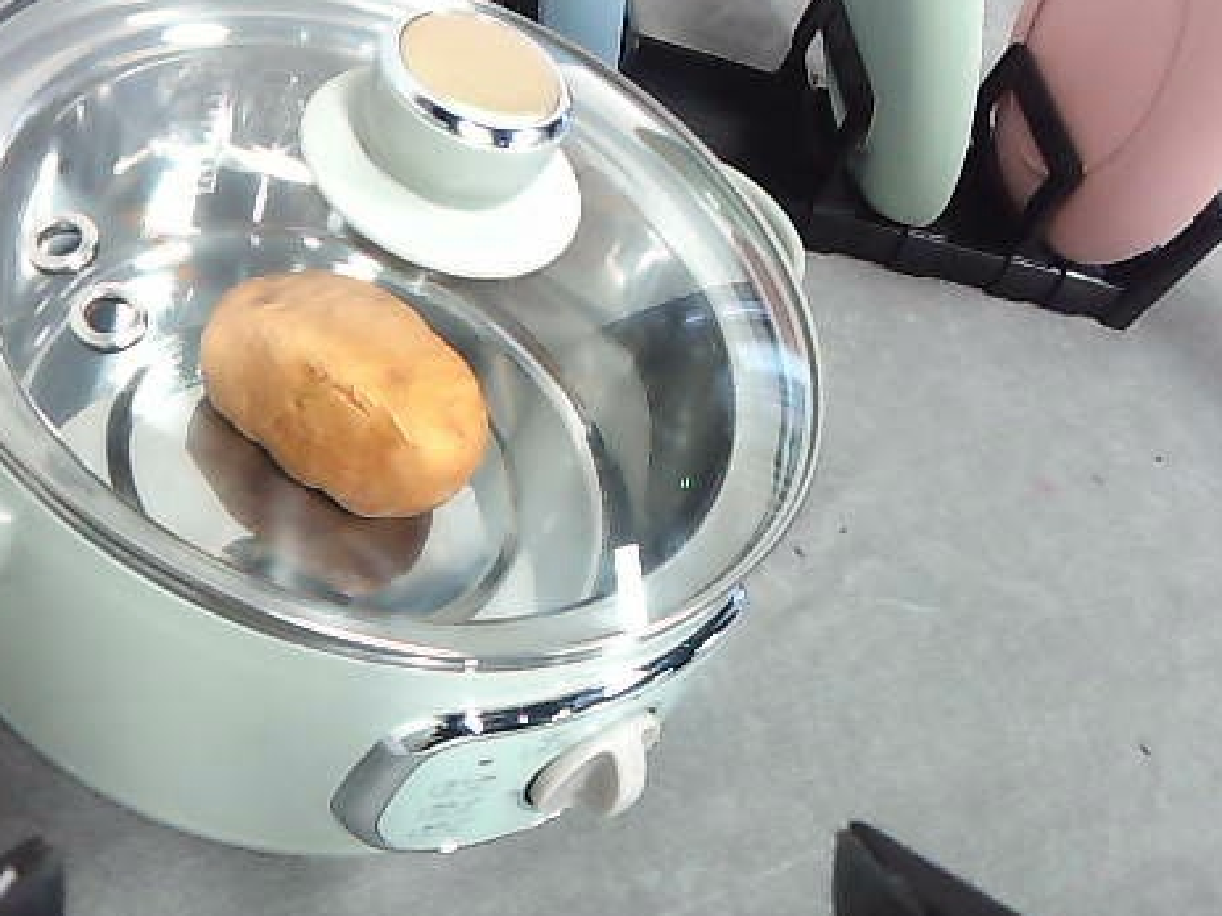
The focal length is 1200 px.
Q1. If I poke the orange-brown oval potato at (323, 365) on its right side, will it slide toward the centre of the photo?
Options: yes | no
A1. no

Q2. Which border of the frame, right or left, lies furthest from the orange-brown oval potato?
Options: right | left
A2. right

